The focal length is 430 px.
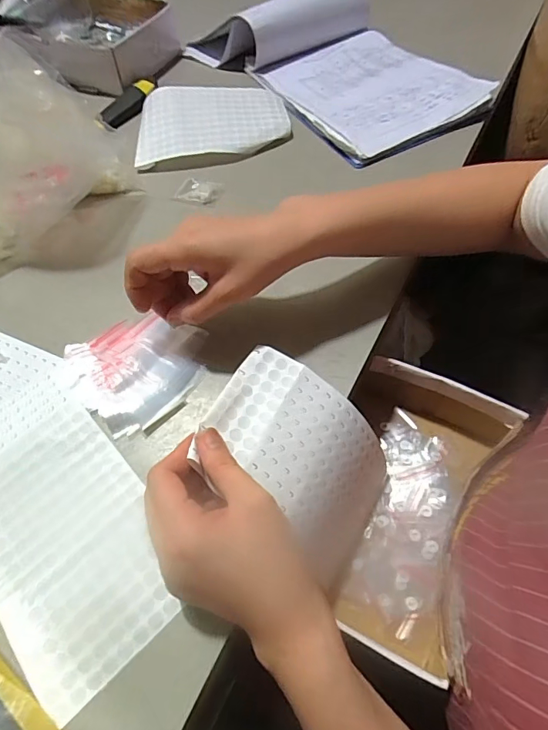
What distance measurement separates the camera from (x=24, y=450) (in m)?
0.34

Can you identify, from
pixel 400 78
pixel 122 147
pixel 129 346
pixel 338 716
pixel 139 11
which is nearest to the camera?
pixel 338 716

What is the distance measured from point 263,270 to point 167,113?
1.175 feet

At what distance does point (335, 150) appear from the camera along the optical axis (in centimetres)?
53.6

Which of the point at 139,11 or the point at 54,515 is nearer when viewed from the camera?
the point at 54,515

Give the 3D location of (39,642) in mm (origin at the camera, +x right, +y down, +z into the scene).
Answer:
(-154, 181, 278)

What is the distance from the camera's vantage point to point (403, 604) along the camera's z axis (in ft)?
1.28

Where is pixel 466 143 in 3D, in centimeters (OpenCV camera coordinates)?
(24.1, -28.3, 56.4)

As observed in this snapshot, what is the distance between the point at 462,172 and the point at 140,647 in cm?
43.8

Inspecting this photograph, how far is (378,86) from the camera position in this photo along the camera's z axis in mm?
594

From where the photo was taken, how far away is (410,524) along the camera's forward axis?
409 millimetres

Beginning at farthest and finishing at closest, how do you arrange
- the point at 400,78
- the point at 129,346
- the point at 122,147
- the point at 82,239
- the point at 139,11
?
1. the point at 139,11
2. the point at 400,78
3. the point at 122,147
4. the point at 82,239
5. the point at 129,346

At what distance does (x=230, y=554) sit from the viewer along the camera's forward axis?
0.25 m

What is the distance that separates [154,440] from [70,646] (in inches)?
5.67

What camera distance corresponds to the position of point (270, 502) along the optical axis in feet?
0.87

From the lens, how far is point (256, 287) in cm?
33.8

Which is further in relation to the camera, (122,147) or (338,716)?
(122,147)

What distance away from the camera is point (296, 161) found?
0.54m

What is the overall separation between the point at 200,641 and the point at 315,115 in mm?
586

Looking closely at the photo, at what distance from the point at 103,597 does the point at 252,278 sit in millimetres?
250

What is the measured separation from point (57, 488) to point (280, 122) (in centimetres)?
49.5

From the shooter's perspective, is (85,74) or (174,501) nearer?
(174,501)

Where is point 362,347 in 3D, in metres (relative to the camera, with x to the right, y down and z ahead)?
(0.077, -0.016, 0.396)
